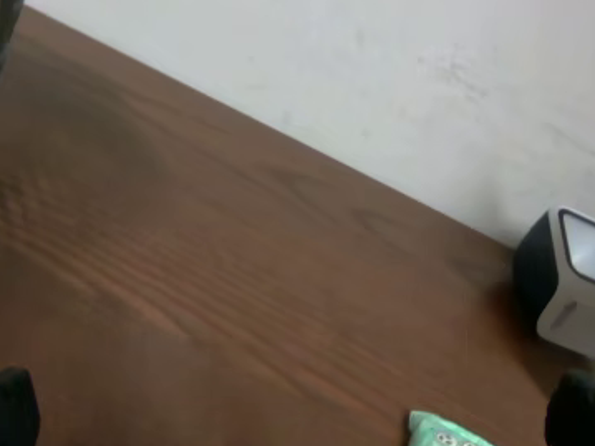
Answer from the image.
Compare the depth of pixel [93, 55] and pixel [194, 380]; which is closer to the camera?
Pixel [194, 380]
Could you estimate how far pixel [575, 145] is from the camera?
56.8 cm
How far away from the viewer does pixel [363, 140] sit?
60.3 cm
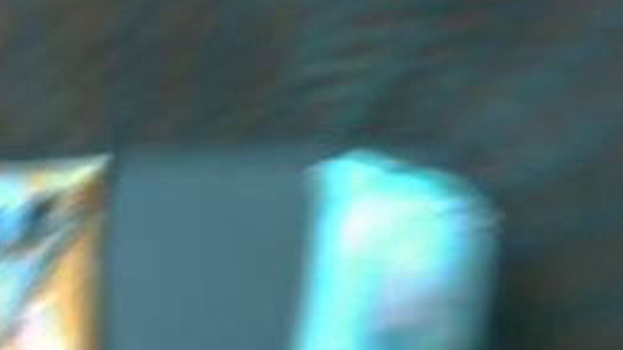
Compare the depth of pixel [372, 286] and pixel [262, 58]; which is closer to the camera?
Pixel [262, 58]
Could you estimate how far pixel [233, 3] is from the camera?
27.8 cm
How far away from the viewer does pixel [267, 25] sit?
29.5 cm
